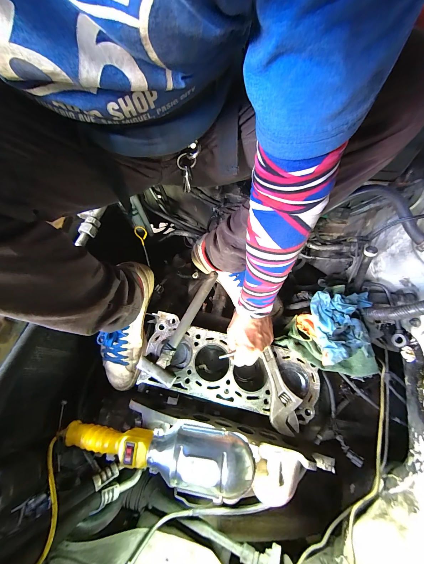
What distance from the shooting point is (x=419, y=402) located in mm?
397

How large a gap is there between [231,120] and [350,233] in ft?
1.595

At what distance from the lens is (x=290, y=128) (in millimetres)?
177

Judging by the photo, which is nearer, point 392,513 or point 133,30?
point 133,30

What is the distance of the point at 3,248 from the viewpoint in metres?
0.197

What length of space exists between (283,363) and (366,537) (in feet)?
1.074

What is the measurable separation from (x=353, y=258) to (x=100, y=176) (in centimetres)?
61.9

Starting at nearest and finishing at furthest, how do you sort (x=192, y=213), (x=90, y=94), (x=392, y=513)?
(x=90, y=94) → (x=392, y=513) → (x=192, y=213)

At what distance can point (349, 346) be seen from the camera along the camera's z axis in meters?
0.417

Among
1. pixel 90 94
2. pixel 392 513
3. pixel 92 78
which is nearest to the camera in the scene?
pixel 92 78

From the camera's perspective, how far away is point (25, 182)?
8.45 inches

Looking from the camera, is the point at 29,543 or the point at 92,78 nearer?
the point at 92,78

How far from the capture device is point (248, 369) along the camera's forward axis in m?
0.583

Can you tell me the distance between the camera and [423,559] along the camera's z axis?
32.8 centimetres

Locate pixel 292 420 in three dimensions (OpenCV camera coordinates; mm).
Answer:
(158, 271, 448)

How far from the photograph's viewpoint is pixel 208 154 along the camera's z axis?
1.190 feet

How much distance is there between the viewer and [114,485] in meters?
0.399

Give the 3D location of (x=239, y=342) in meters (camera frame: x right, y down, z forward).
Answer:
(0.052, 0.113, 0.423)

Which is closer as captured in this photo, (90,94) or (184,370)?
(90,94)

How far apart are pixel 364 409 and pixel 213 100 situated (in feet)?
2.329

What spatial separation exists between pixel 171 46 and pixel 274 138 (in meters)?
0.098

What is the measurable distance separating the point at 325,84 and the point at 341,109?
2.3cm

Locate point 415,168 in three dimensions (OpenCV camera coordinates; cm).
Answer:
(39.1, -21.8, 43.9)
